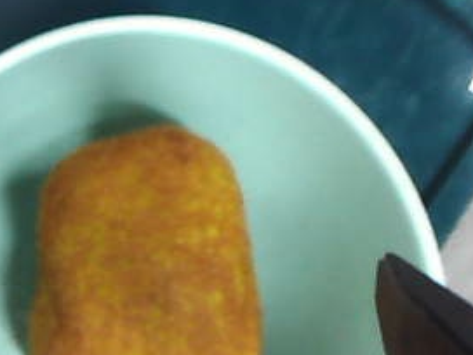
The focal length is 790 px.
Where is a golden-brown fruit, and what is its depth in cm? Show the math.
Location: (146, 307)
Edge pixels: (39, 282), (254, 282)
Size in the image = 254 - 39 = 215 px
Real size ≈ 4.9 cm
Distance = focal length · real size / size in the image = 790 · 4.9 / 215 = 18.0 cm
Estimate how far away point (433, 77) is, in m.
0.25
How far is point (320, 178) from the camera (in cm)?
19.2
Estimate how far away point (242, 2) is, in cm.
24.6
